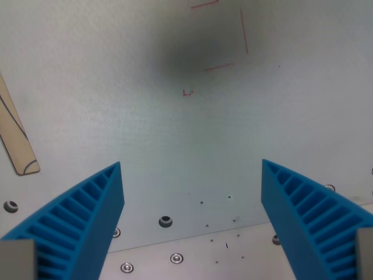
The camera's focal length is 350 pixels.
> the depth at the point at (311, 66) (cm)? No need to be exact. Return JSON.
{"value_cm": 38}
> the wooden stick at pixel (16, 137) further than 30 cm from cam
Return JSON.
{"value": true}
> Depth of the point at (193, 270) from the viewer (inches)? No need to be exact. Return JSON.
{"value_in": 18}
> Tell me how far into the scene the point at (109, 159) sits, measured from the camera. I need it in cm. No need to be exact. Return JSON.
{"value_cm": 41}
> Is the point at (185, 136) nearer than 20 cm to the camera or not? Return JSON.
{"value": false}
